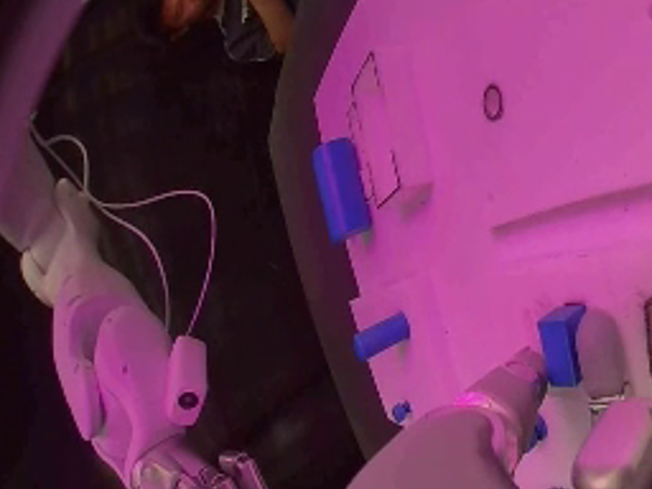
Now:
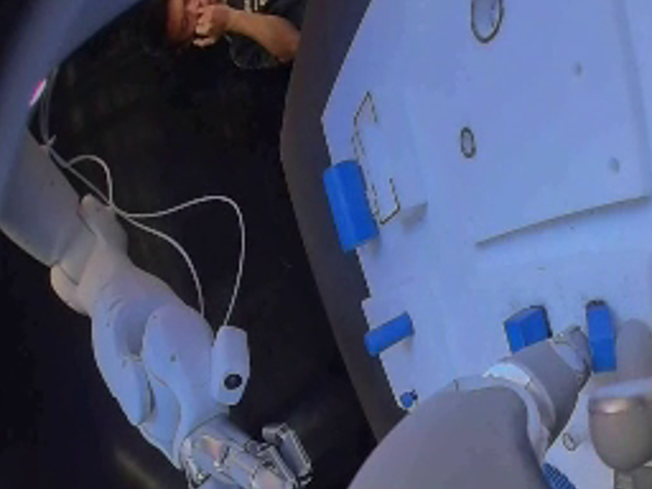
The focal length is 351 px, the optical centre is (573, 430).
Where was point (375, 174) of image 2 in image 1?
[372, 149]
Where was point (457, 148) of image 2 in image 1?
[478, 111]
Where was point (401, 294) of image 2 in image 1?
[396, 291]
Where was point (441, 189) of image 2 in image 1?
[454, 163]
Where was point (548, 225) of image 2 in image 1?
[595, 203]
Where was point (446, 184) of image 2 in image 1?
[461, 156]
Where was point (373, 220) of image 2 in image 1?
[367, 205]
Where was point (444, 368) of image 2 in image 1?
[443, 377]
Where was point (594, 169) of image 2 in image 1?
out of view
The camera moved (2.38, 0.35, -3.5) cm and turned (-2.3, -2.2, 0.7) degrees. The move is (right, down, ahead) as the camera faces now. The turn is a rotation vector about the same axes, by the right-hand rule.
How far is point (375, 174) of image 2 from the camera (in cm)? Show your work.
Match in image 1: (372, 149)
Lens distortion: too large to triangulate
Depth by eye ≈ 19.6 cm
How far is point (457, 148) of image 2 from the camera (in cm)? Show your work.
Match in image 1: (478, 111)
Lens distortion: too large to triangulate
Depth by eye ≈ 15.9 cm
